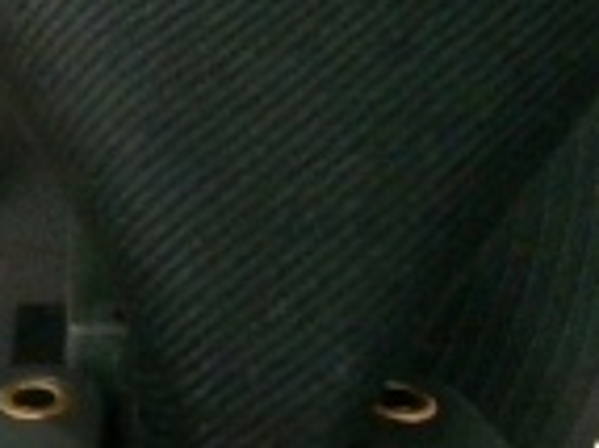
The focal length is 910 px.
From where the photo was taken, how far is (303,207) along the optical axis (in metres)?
0.066

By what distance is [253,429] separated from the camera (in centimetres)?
6.8

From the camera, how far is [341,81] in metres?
0.066

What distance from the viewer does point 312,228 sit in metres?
0.067

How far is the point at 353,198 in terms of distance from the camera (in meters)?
0.067

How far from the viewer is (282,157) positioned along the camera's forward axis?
6.6cm
